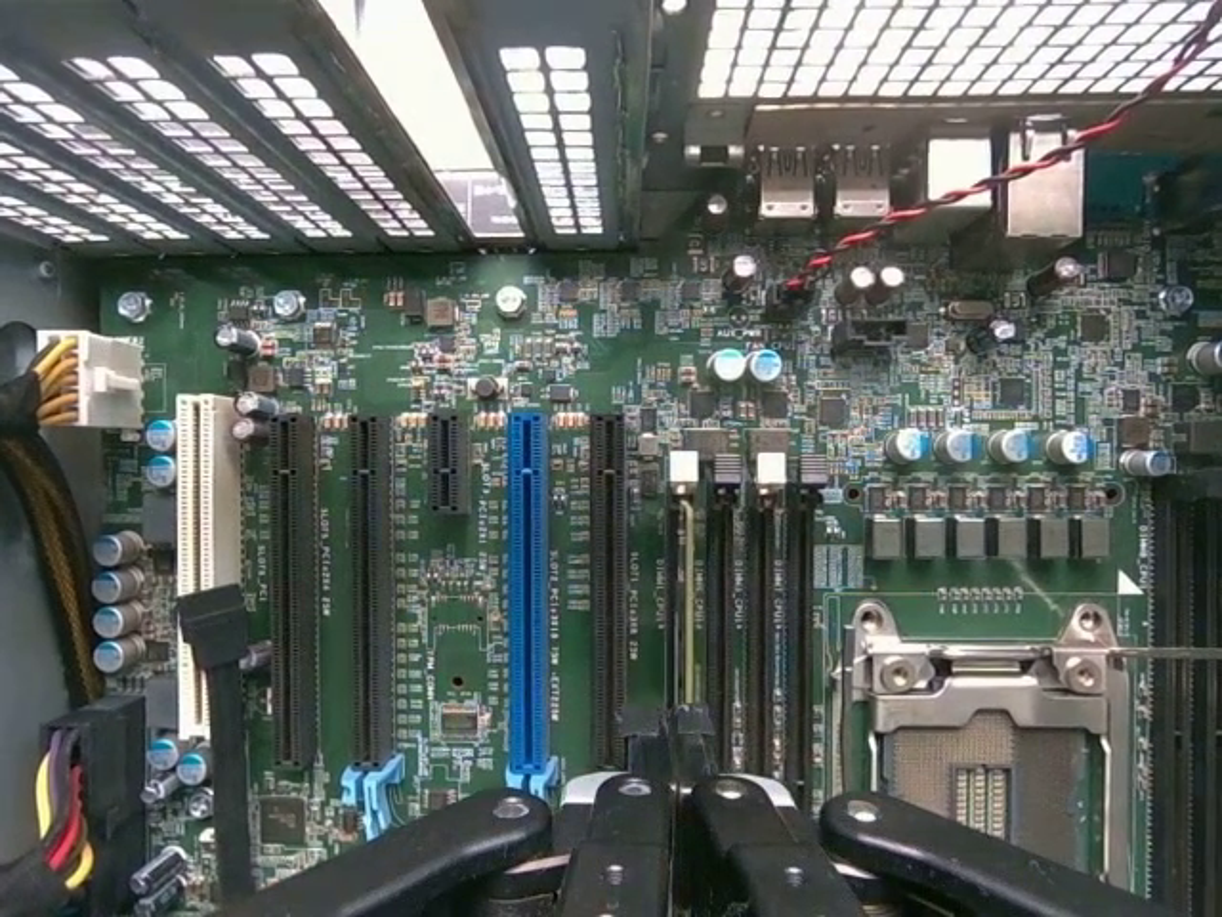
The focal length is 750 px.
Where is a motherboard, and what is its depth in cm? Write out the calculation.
Location: (531, 501)
Opposite edges: (141, 578), (1151, 557)
Size in the image = √((1151 − 141)² + (578 − 557)²) = 1010 px
True size ≈ 26.6 cm
Depth = focal length × true size ÷ size in the image = 750 × 26.6 ÷ 1010 = 19.8 cm
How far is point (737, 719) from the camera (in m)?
0.195
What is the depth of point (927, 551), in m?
0.188
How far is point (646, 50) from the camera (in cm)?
10.3
